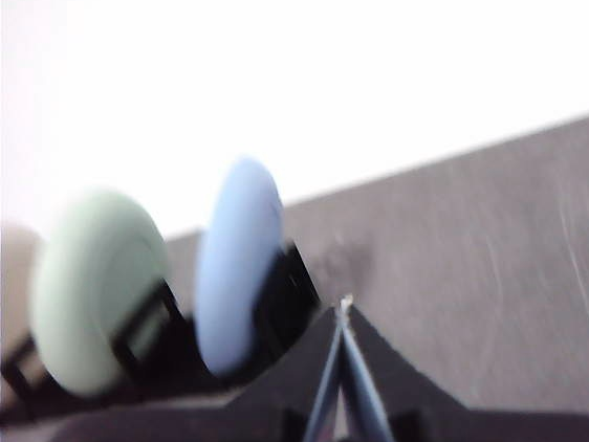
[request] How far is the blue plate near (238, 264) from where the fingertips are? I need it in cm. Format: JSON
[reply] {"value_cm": 25.1}
